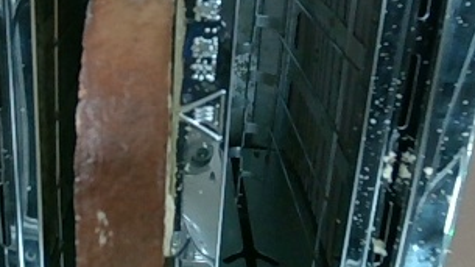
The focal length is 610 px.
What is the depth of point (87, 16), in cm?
13.0
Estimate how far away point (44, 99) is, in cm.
16.4
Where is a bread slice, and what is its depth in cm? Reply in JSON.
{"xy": [126, 152], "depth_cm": 11.9}
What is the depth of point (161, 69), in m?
0.12
